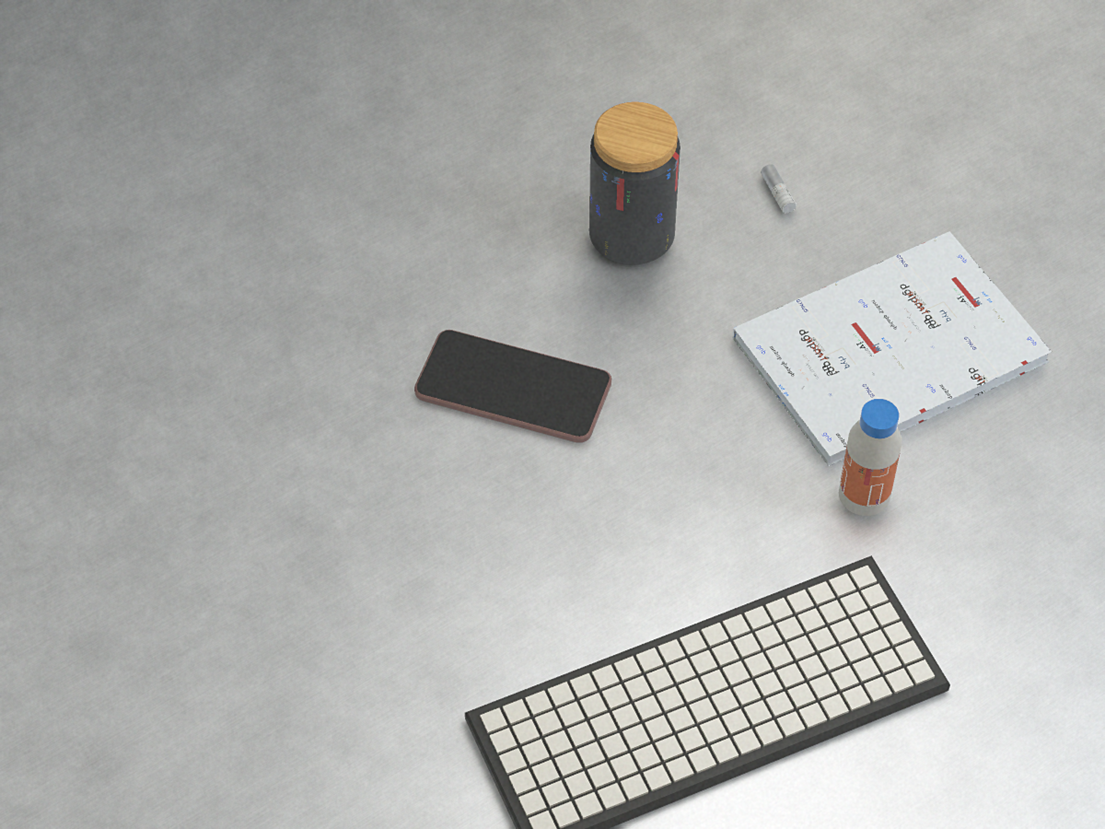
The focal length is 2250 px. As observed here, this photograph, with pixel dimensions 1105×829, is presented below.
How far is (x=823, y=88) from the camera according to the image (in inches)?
84.79

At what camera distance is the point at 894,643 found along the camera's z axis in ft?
5.84

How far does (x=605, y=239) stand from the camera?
2.01 metres

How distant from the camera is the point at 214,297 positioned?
200.9 cm

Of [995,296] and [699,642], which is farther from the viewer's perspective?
[995,296]

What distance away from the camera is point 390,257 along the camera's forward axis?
2035 millimetres

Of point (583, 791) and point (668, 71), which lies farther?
point (668, 71)

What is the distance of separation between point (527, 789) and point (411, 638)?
0.17 meters

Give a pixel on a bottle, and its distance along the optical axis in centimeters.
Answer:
[871,459], 180.5 centimeters

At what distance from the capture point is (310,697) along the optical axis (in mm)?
1774

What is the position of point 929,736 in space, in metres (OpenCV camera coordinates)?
(0.293, 0.250, 1.752)

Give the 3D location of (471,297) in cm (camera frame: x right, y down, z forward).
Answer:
(-7.3, -10.4, 200.7)

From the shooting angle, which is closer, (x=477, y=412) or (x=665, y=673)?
(x=665, y=673)

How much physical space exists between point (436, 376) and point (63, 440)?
1.056 ft

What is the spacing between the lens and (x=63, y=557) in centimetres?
185.0

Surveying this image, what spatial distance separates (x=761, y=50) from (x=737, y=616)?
25.44 inches

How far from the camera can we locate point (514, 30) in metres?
2.20

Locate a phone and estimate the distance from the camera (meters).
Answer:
(513, 385), 1.940 meters

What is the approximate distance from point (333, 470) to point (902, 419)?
19.02 inches
